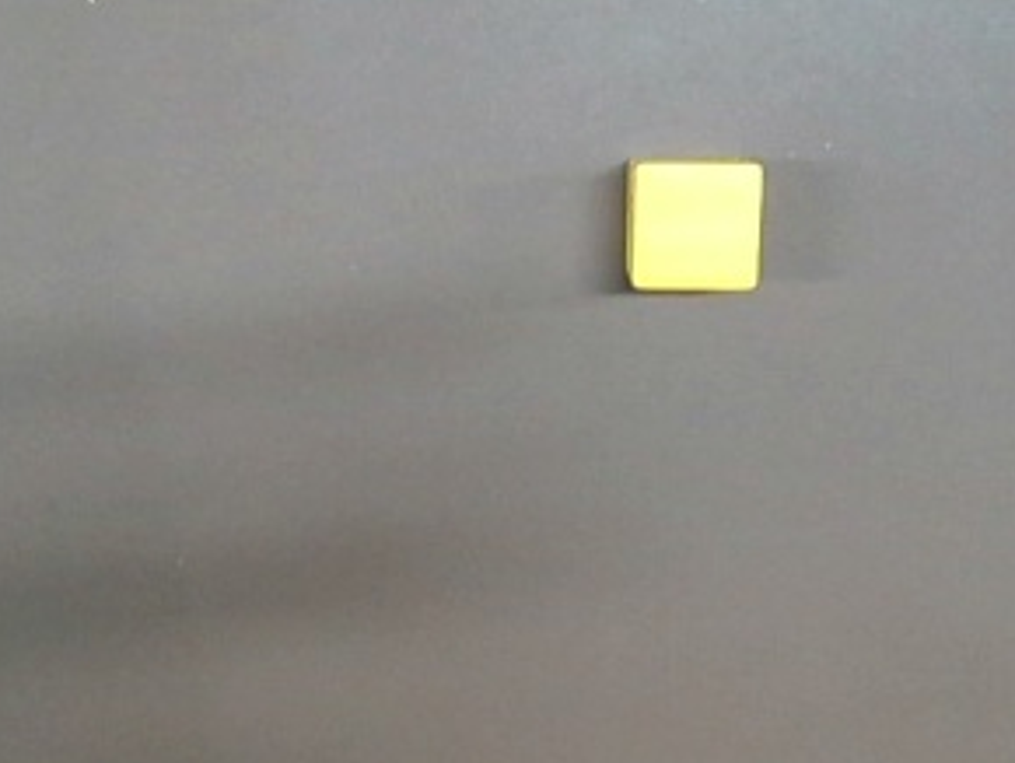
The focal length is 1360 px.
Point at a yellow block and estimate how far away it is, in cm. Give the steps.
Position in the image: (691, 208)
Endpoints: (628, 225), (761, 225)
Span in the image = 761 - 628 = 133 px
Real span: about 5.3 cm
Distance = focal length * real span / span in the image = 1360 * 5.3 / 133 = 54.2 cm
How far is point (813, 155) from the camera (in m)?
0.572
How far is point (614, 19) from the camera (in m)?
0.559
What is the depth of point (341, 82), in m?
0.567
